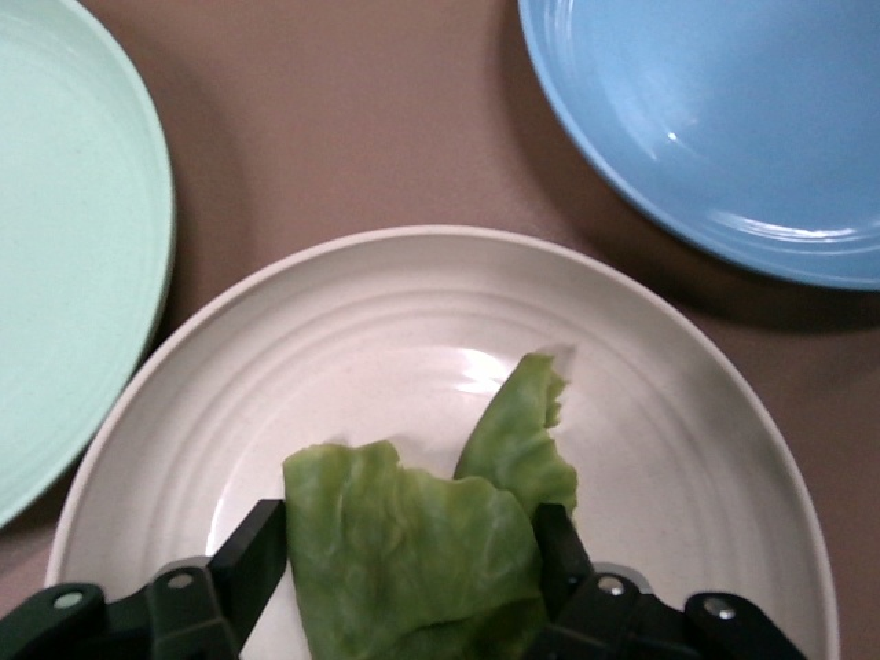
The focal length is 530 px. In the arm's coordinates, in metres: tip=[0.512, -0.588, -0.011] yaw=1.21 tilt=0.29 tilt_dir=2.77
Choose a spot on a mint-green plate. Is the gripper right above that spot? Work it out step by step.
Mint-green plate: pixel (87, 191)
Going straight down, the gripper lands at: (410, 537)
Gap right in the image ≈ -0.105 m
Gap up in the image ≈ 0.111 m
Image right, in the arm's axes = (cos(yaw), sin(yaw)) = (cos(1.21), sin(1.21)) = (0.353, 0.936)
Image up, in the arm's axes = (-sin(yaw), cos(yaw)) = (-0.936, 0.353)
Move = gap right × image right + gap up × image up = -0.105 × (0.353, 0.936) + 0.111 × (-0.936, 0.353) = (-0.141, -0.059) m
New position = tip + move = (0.512, -0.588) + (-0.141, -0.059) = (0.371, -0.647) m
Distance to move = √((-0.141)² + (-0.059)²) = 0.153 m
Lined up (within 0.02 m)? 0.153 ≥ 0.02, so no
